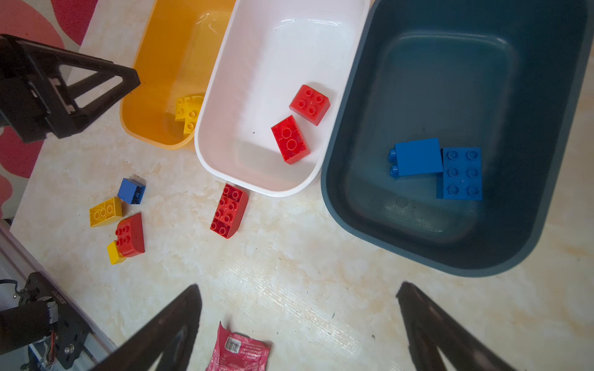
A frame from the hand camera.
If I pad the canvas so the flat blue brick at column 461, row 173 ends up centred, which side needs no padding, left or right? Left
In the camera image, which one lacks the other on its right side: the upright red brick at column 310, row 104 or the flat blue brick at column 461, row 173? The flat blue brick
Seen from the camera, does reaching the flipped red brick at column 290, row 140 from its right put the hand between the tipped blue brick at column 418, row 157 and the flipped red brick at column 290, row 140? Yes
